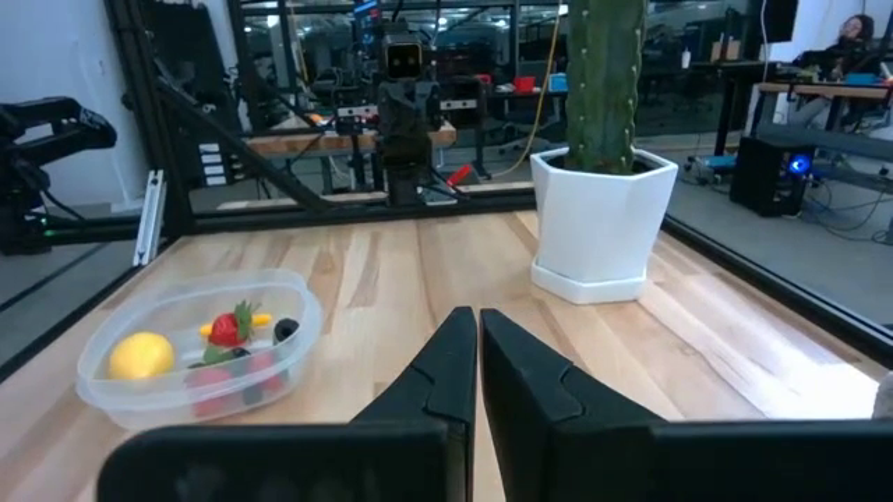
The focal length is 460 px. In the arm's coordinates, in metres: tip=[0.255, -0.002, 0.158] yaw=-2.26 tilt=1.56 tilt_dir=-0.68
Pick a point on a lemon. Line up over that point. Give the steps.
Lemon: at (141, 360)
Spot straight below the gripper: below the picture
Offset right in the picture: about -0.253 m
Offset up in the picture: about 0.198 m
Picture right, in the arm's axes = (cos(yaw), sin(yaw)) = (cos(-2.26), sin(-2.26)) = (-0.636, -0.772)
Picture up, in the arm's axes = (-sin(yaw), cos(yaw)) = (0.772, -0.636)
Move = offset right * picture right + offset up * picture up = -0.253 * (-0.636, -0.772) + 0.198 * (0.772, -0.636) = (0.314, 0.069) m
Goal = tip + move = (0.255, -0.002) + (0.314, 0.069) = (0.569, 0.067) m
Length of the move = sqrt(0.314^2 + 0.069^2) = 0.321 m
Already lined up (within 0.02 m)? 0.321 >= 0.02, so no
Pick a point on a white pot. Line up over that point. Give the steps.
White pot: at (600, 209)
Spot straight below the gripper: below the picture
Offset right in the picture: about 0.132 m
Offset up in the picture: about 0.320 m
Picture right, in the arm's axes = (cos(yaw), sin(yaw)) = (cos(-2.26), sin(-2.26)) = (-0.636, -0.772)
Picture up, in the arm's axes = (-sin(yaw), cos(yaw)) = (0.772, -0.636)
Move = offset right * picture right + offset up * picture up = 0.132 * (-0.636, -0.772) + 0.320 * (0.772, -0.636) = (0.163, -0.305) m
Goal = tip + move = (0.255, -0.002) + (0.163, -0.305) = (0.418, -0.307) m
Length of the move = sqrt(0.163^2 + (-0.305)^2) = 0.346 m
Already lined up (within 0.02 m)? 0.346 >= 0.02, so no
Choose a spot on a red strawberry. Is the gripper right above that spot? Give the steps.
Red strawberry: at (203, 377)
Spot straight below the gripper: below the picture
Offset right in the picture: about -0.183 m
Offset up in the picture: about 0.160 m
Picture right, in the arm's axes = (cos(yaw), sin(yaw)) = (cos(-2.26), sin(-2.26)) = (-0.636, -0.772)
Picture up, in the arm's axes = (-sin(yaw), cos(yaw)) = (0.772, -0.636)
Move = offset right * picture right + offset up * picture up = -0.183 * (-0.636, -0.772) + 0.160 * (0.772, -0.636) = (0.240, 0.040) m
Goal = tip + move = (0.255, -0.002) + (0.240, 0.040) = (0.495, 0.038) m
Length of the move = sqrt(0.240^2 + 0.040^2) = 0.243 m
Lined up (within 0.02 m)? 0.243 >= 0.02, so no
